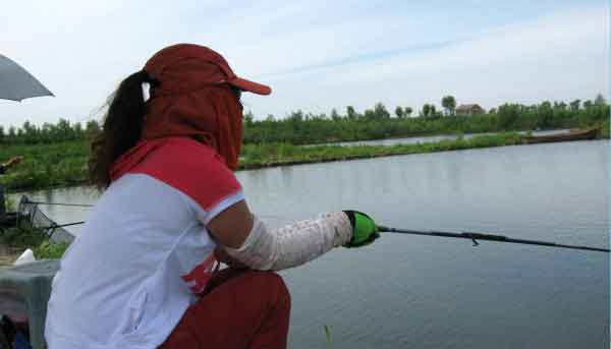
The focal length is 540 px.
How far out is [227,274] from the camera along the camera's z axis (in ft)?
5.11

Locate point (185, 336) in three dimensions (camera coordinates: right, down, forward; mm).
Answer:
(-290, 392, 1298)

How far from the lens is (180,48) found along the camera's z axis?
4.65 ft

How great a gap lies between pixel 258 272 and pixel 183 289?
203 millimetres

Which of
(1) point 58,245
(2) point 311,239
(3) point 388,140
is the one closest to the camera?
(2) point 311,239

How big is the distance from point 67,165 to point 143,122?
20.1m

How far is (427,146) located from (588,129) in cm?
827

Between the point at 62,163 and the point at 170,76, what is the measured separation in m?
20.9

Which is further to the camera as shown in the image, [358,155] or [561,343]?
[358,155]

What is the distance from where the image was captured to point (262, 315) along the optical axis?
1.40 m

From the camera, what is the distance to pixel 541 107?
43781mm

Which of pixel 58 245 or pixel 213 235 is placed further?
pixel 58 245

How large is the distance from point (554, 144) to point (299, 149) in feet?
36.9

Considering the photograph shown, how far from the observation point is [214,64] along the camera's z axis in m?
1.41

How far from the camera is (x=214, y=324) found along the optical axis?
1.33 metres

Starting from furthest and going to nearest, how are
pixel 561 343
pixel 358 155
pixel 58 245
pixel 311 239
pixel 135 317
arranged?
pixel 358 155, pixel 58 245, pixel 561 343, pixel 311 239, pixel 135 317

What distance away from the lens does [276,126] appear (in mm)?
39094

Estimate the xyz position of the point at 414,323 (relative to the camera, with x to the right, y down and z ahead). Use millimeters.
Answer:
(821, 1115, 4016)

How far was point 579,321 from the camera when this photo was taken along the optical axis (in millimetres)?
3934

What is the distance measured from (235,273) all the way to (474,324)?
2.97 meters

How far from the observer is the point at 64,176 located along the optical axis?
18.1m

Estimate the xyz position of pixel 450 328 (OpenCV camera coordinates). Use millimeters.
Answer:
(1061, 1124, 3914)
